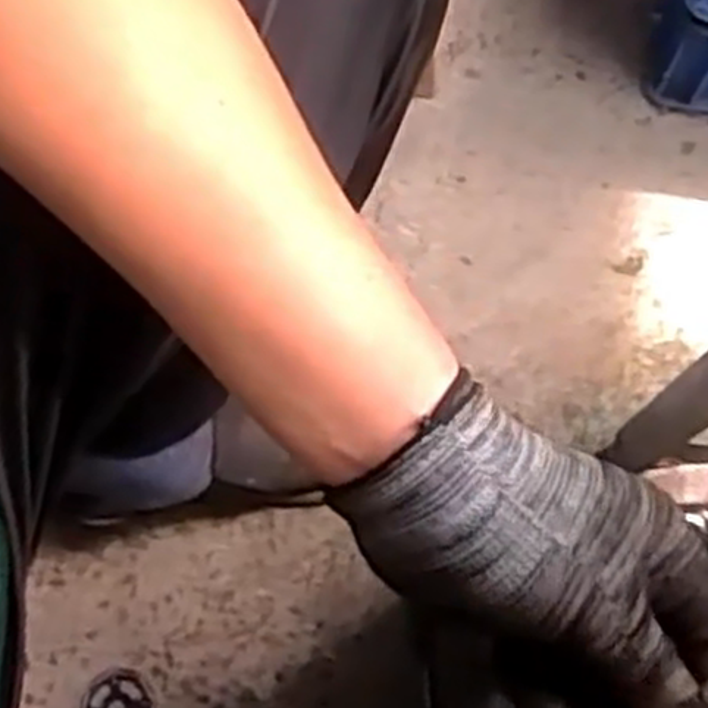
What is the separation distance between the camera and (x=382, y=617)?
2.611 ft

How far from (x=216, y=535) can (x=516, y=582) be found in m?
0.497

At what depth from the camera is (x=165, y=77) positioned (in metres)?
0.342

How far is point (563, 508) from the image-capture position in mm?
349

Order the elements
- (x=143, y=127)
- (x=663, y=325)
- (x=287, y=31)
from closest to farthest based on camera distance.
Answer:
(x=143, y=127) < (x=287, y=31) < (x=663, y=325)

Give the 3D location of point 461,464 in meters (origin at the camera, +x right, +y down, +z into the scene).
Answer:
(0.034, 0.034, 0.347)

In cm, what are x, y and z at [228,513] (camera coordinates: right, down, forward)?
(-9.0, 11.4, 81.8)

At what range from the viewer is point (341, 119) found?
1.477ft

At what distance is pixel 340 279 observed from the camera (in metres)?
0.354

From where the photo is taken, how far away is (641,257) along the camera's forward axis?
85.6cm

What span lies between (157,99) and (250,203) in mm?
43

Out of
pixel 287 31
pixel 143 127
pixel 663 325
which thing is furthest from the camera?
pixel 663 325

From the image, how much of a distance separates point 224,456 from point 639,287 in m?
0.348

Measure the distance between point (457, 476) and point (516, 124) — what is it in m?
0.590

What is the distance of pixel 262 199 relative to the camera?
1.153 ft

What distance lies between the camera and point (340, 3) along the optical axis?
1.362ft

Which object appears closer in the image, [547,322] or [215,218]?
[215,218]

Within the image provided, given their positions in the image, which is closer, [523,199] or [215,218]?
[215,218]

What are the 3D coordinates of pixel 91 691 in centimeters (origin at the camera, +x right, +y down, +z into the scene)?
(-17.9, 22.9, 79.1)

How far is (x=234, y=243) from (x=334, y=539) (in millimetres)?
496

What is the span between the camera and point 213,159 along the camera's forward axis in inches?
13.64

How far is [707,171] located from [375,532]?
24.06 inches
